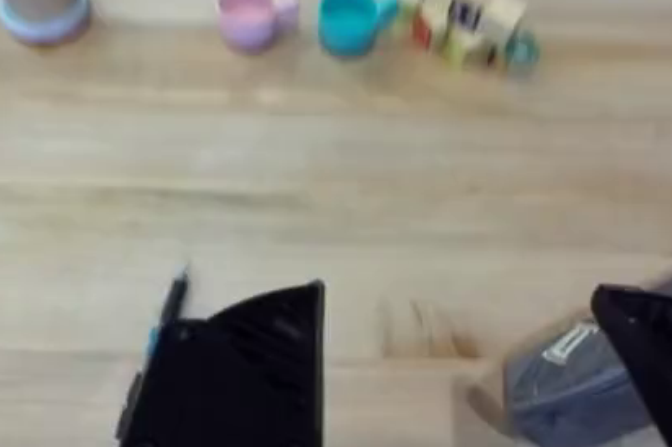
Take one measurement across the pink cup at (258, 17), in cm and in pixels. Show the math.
Actual size: about 7.1 cm
Endpoints: (219, 17), (297, 17)
Size in pixels = 297 - 219 = 78 px
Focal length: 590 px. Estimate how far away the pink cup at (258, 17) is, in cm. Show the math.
Depth = focal length * actual size / size in pixels = 590 * 7.1 / 78 = 53.7 cm
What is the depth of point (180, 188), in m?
0.490
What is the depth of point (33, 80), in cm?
52.8
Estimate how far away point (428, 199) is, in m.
0.496
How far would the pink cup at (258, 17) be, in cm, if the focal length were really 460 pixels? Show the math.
Depth = focal length * actual size / size in pixels = 460 * 7.1 / 78 = 41.9 cm
